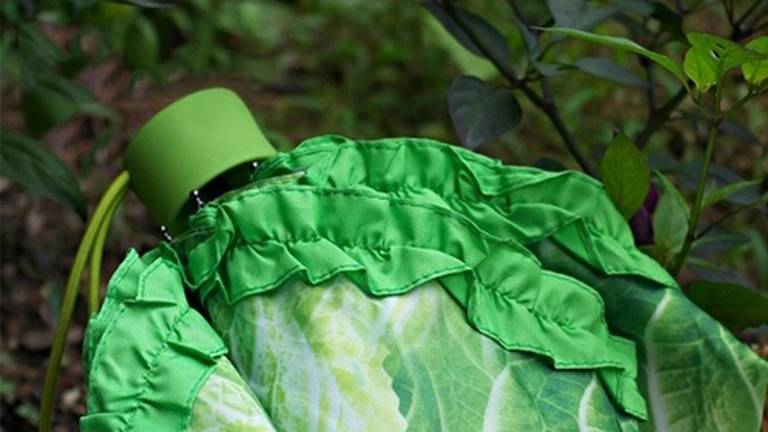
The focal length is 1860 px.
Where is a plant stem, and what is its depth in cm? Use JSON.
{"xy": [700, 185], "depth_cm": 67.9}
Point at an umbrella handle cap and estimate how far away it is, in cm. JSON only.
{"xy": [192, 151], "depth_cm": 66.3}
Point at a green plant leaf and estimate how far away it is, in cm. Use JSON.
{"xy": [628, 48], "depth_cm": 61.9}
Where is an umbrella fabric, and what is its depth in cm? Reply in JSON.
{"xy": [669, 373], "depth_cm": 68.5}
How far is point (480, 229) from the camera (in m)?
0.644
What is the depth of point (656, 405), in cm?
68.9
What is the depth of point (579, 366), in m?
0.644
